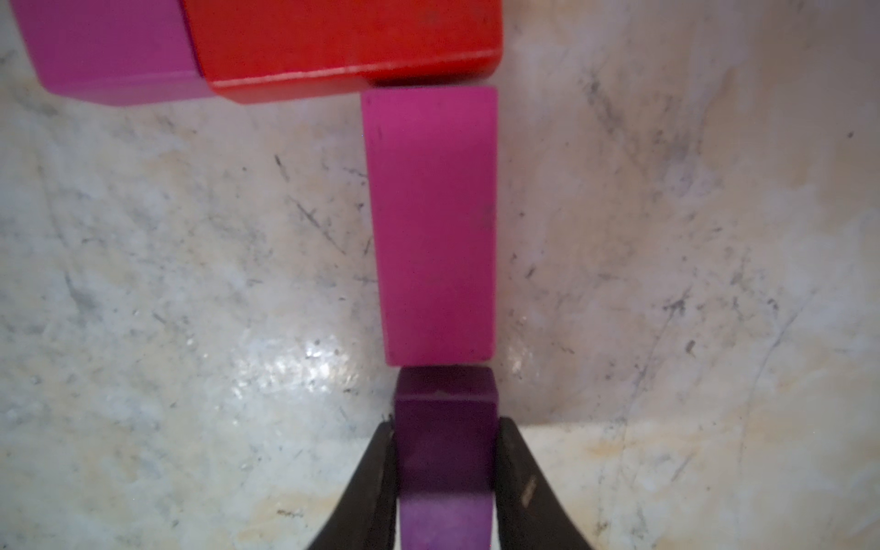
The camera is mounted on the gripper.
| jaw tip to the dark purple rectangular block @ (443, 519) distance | 2.1 cm |
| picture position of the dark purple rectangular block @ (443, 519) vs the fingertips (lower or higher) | lower |
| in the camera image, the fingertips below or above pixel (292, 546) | above |
